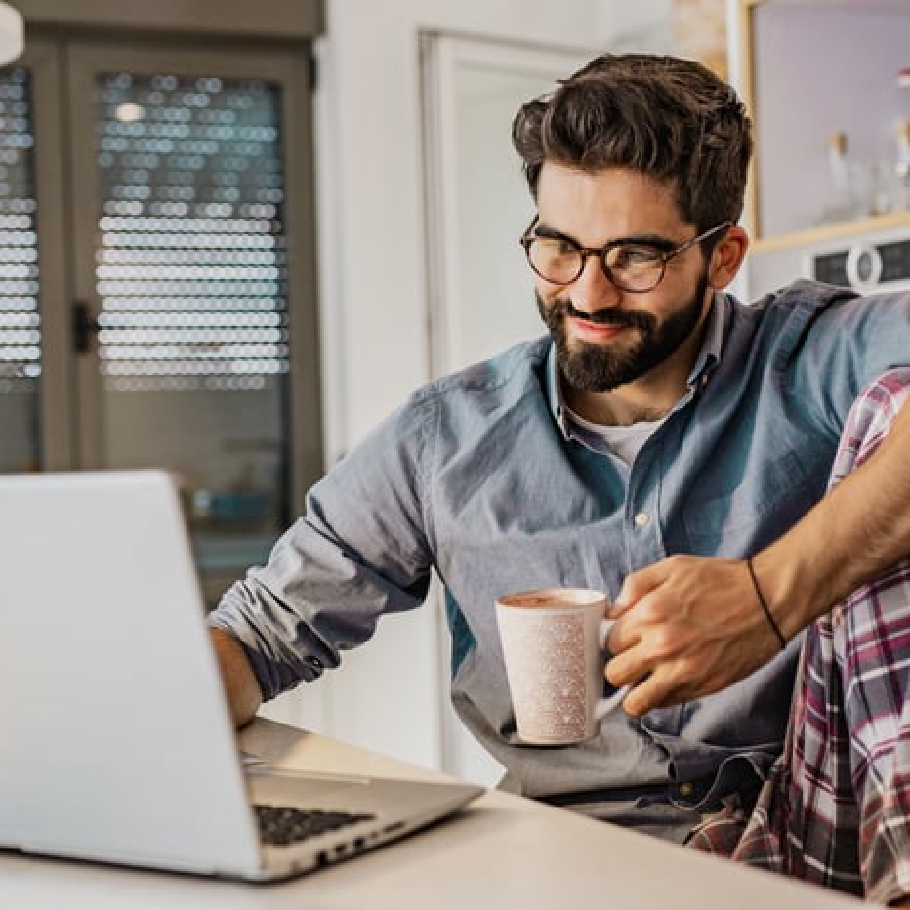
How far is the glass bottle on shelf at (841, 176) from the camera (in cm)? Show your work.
Edges: (844, 131), (835, 223)
Physical span: about 15.1 cm
Span in pixels = sqrt((844 - 835)^2 + (223 - 131)^2) = 92 px
Focal length: about 1560 px
Distance from the camera = focal length * physical span / span in pixels = 1560 * 15.1 / 92 = 256.0 cm
